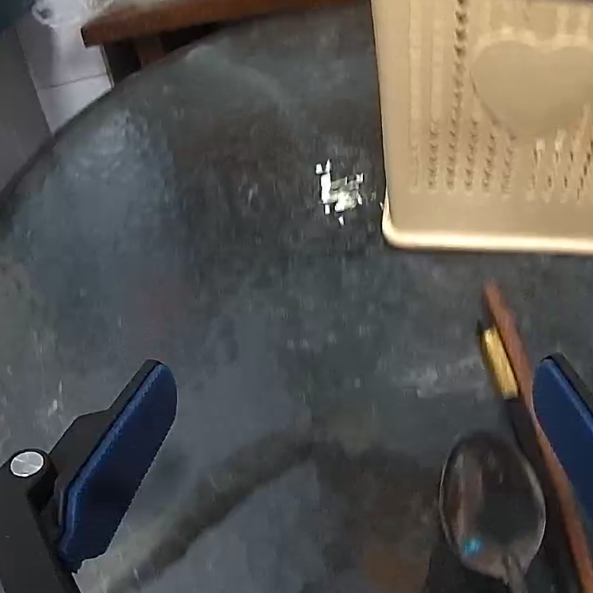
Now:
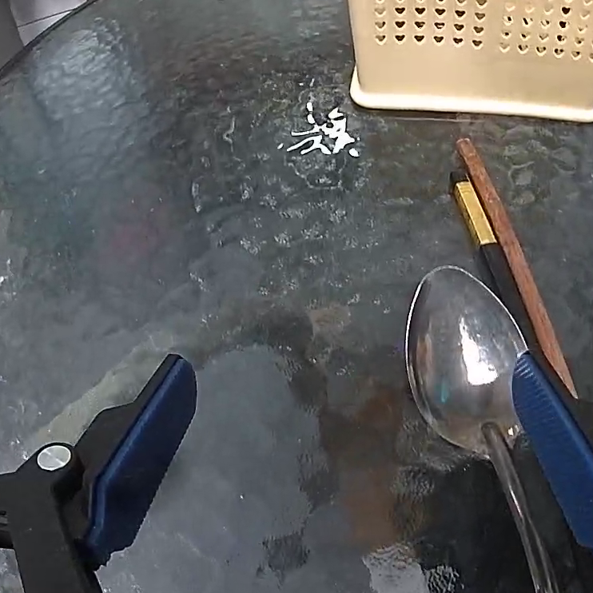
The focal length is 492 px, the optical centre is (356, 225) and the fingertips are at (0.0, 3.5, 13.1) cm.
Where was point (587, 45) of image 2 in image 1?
out of view
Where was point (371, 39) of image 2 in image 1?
[404, 185]
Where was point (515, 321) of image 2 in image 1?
[536, 481]
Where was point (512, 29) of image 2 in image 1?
[538, 175]
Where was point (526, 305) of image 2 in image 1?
[547, 464]
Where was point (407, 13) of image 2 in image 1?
[440, 162]
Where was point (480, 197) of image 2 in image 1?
[504, 345]
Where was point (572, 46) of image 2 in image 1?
out of view
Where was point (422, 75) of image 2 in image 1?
[451, 217]
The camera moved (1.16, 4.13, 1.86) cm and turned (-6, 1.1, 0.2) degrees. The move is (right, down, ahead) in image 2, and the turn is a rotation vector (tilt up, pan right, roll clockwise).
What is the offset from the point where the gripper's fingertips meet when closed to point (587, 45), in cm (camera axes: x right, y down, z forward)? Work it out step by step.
Same point in image 1: out of view, so can't triangulate
Depth: about 20.0 cm
Right of the camera: about 10.8 cm
Down from the camera: about -8.4 cm
From the fingertips = (right, down, depth) - fingertips = (10.8, -8.4, 20.0) - (0.0, 3.5, 13.1) = (10.8, -11.9, 6.9) cm
If I closed now, would that point be between the fingertips? no
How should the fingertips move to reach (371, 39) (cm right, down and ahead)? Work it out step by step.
Same point in image 1: (404, 185)
Lens distortion: too large to triangulate
Depth: about 21.6 cm
Right of the camera: about 0.7 cm
Down from the camera: about -8.6 cm
From the fingertips = (right, down, depth) - fingertips = (0.7, -8.6, 21.6) - (0.0, 3.5, 13.1) = (0.7, -12.1, 8.5) cm
If I closed now, would that point be between the fingertips? no
